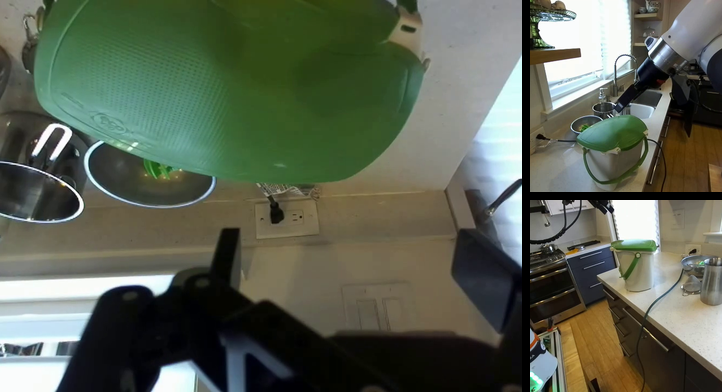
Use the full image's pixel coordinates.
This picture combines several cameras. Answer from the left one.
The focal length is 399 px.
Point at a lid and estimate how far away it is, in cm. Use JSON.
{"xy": [225, 93], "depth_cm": 26.0}
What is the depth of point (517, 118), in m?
0.915
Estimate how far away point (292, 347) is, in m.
0.083
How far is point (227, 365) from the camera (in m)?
0.100
